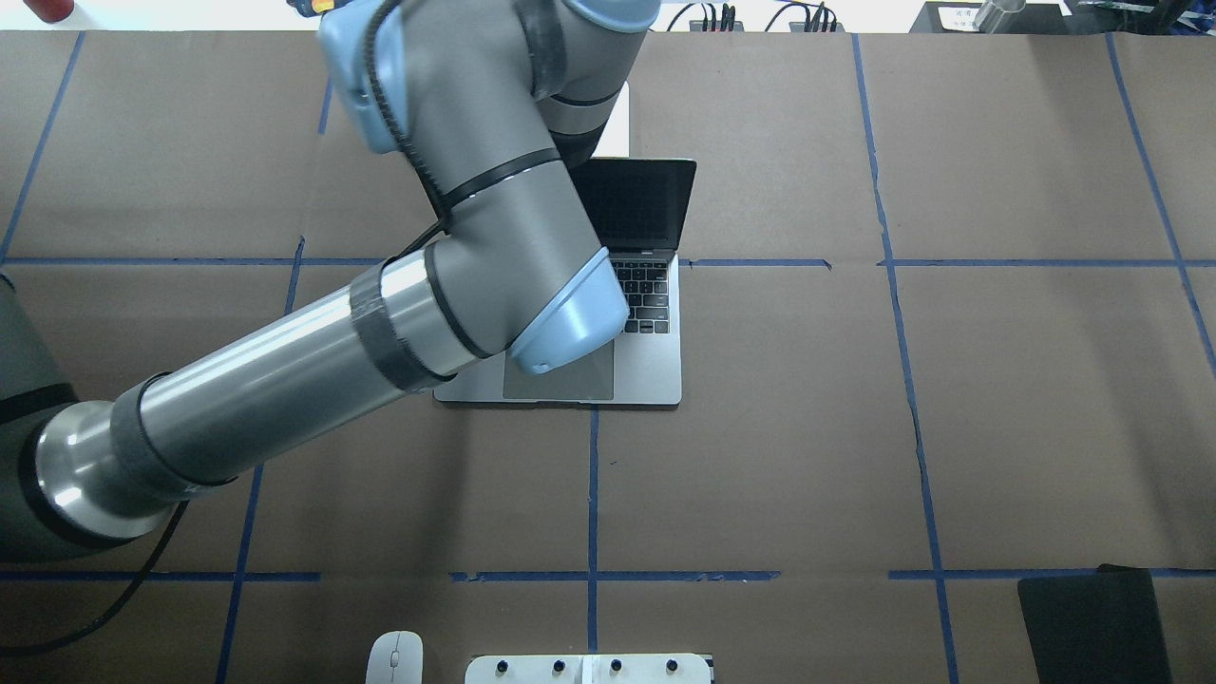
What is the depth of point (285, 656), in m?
0.72
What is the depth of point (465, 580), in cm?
75.4
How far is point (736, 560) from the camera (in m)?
0.76
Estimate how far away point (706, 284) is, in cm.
88.6
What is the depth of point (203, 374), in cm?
38.9
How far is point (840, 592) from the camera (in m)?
0.76
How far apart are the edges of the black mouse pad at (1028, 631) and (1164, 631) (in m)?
0.14
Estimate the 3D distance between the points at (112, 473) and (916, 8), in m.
1.34
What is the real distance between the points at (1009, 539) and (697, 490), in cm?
36.6
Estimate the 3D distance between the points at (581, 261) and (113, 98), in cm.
100.6
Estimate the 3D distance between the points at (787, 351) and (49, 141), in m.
1.08
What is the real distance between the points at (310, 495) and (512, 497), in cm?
24.0
